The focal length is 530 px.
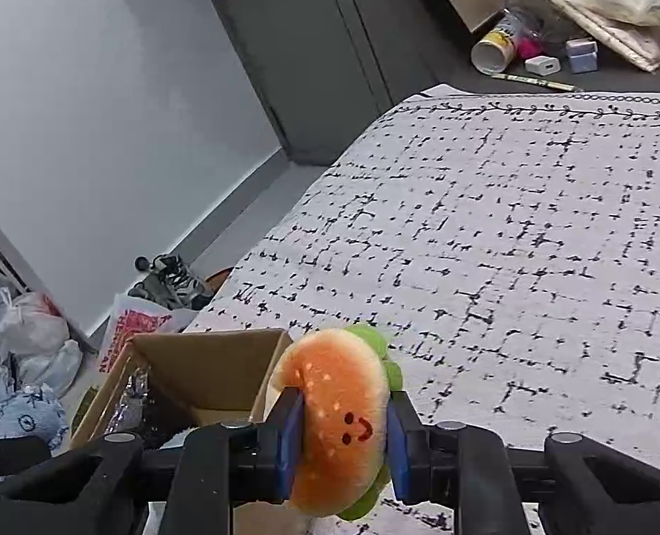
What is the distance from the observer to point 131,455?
0.280 feet

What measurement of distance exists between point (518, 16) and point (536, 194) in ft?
1.565

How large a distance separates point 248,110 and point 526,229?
1.387 m

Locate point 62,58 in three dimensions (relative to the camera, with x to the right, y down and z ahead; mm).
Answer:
(-694, -540, 1188)

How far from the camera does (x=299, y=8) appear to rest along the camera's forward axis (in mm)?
1348

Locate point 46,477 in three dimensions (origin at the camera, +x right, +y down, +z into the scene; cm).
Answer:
(-4.7, 3.5, 7.5)

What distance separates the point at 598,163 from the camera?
0.462 m

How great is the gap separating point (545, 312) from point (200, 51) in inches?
56.56

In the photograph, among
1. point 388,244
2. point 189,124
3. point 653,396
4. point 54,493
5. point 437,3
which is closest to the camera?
point 54,493

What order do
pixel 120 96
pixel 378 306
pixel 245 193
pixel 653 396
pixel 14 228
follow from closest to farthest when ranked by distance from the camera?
pixel 653 396 → pixel 378 306 → pixel 14 228 → pixel 120 96 → pixel 245 193

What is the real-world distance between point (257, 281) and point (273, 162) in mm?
1296

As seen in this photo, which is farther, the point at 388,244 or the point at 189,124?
the point at 189,124

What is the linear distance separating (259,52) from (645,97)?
4.238 ft

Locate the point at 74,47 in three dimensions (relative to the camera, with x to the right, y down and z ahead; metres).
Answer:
(-0.670, -0.573, 1.203)

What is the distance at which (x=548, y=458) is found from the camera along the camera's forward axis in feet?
0.280

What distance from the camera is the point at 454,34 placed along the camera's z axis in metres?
0.779

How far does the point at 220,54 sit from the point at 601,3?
1210 millimetres

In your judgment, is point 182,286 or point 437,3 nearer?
point 437,3

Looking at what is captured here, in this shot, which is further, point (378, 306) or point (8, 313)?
point (8, 313)

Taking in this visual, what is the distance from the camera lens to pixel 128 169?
1399 mm

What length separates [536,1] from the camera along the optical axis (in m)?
0.720

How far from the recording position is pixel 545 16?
0.723m

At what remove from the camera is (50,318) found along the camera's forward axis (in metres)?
1.306
